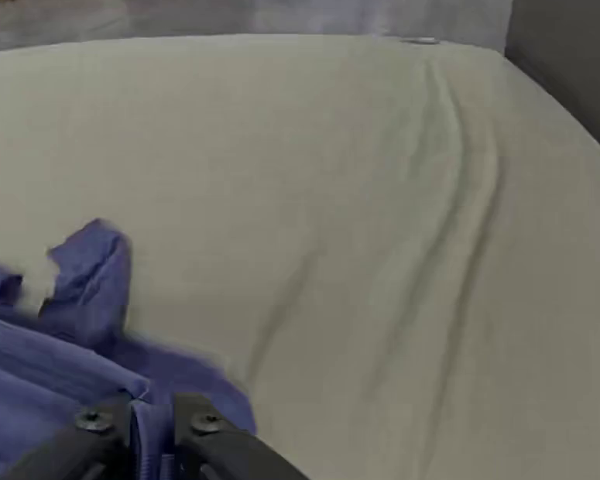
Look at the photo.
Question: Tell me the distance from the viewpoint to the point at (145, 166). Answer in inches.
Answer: 23.7 inches

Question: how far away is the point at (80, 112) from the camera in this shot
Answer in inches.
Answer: 27.8 inches

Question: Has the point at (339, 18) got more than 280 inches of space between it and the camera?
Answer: no

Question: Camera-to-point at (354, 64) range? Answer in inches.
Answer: 36.9 inches

